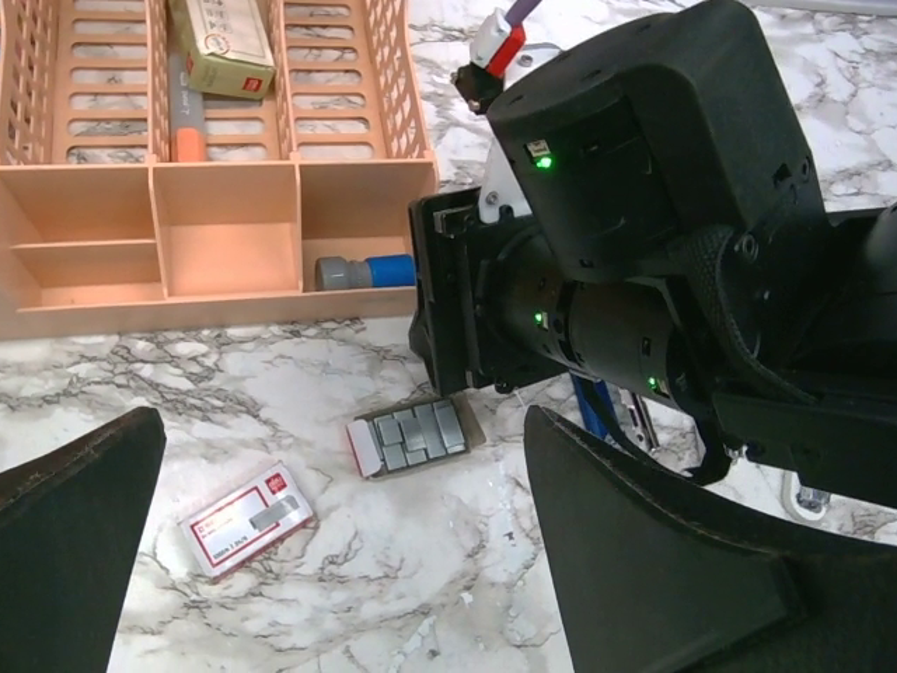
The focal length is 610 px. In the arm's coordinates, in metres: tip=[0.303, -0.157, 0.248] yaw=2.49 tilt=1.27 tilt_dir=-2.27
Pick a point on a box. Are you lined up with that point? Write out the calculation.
Box: at (219, 38)
Where the gripper would land if it went straight down: (296, 522)
Gap right in the image ≈ -0.071 m
Gap up in the image ≈ 0.319 m
Image right, in the arm's axes = (cos(yaw), sin(yaw)) = (cos(2.49), sin(2.49)) = (-0.795, 0.606)
Image up, in the arm's axes = (-sin(yaw), cos(yaw)) = (-0.606, -0.795)
Move = gap right × image right + gap up × image up = -0.071 × (-0.795, 0.606) + 0.319 × (-0.606, -0.795) = (-0.137, -0.297) m
New position = tip + move = (0.303, -0.157) + (-0.137, -0.297) = (0.166, -0.454) m
Distance to move = √((-0.137)² + (-0.297)²) = 0.327 m
Lined up (within 0.02 m)? 0.327 ≥ 0.02, so no
